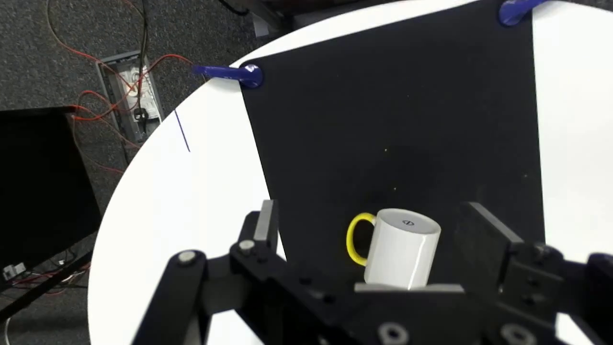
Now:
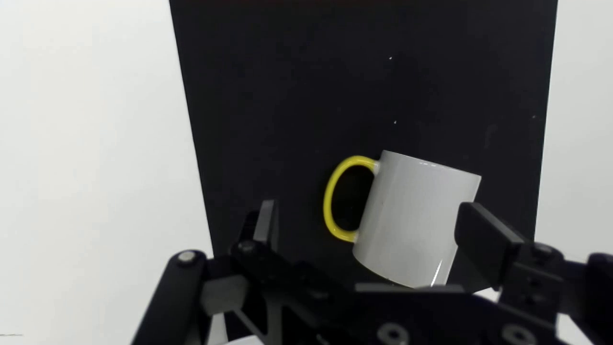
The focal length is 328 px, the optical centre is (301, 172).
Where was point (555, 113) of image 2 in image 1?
[550, 172]
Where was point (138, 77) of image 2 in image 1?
[241, 179]
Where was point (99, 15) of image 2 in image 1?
[223, 153]
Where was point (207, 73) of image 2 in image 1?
[273, 173]
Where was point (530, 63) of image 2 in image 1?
[513, 136]
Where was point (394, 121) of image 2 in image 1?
[393, 189]
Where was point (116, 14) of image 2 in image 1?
[230, 152]
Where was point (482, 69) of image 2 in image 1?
[463, 147]
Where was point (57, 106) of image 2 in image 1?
[209, 195]
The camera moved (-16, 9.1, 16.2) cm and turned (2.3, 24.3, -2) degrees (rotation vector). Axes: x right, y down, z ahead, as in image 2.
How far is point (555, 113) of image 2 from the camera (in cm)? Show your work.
Match in image 1: (550, 172)
Lens distortion: small
Without the rotation = (550, 172) rotated by (-2.3, -24.3, 2) degrees = (376, 189)
Disparity in x = 376 − 555 = -179 px
Pixels from centre = 376 − 301 = 75 px
Depth = (focal length × move right − pixels from centre × move ahead) ÷ disparity = (328 × (-16) − 75 × 16.2) ÷ (-179) = (-5248 − 1215) ÷ (-179) = -6463 ÷ (-179) = 36.1 cm
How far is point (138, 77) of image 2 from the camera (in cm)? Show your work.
Match in image 1: (241, 179)
Lens distortion: small
Without the rotation = (241, 179) rotated by (-2.3, -24.3, 2) degrees = (73, 190)
Disparity in y = 190 − 77 = 113 px
Pixels from centre = 190 − 172 = 18 px
Depth = (focal length × move down − pixels from centre × move ahead) ÷ disparity = (328 × 9.1 − 18 × 16.2) ÷ 113 = (2984.8 − 291.6) ÷ 113 = 2693.2 ÷ 113 = 23.8 cm
